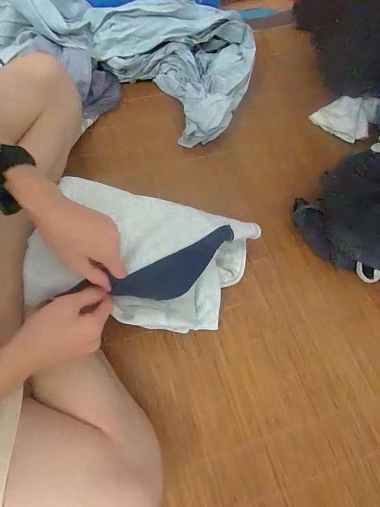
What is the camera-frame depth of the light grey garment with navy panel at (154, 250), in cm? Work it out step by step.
Edge pixels: (33, 232), (235, 285)
Real size across the view ≈ 32.9 cm
Apparent size = √((235 − 33)² + (285 − 232)²) = 209 px
Focal length ≈ 260 px
Distance = focal length × real size ÷ apparent size = 260 × 32.9 ÷ 209 = 40.9 cm
